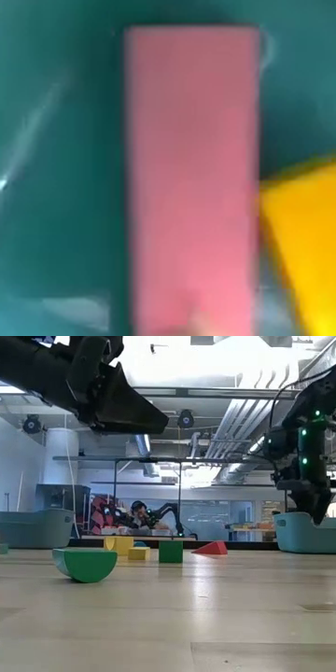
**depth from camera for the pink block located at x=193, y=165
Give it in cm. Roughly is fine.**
approximately 13 centimeters

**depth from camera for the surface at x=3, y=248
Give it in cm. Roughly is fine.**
approximately 15 centimeters

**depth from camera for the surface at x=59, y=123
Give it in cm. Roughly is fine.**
approximately 15 centimeters

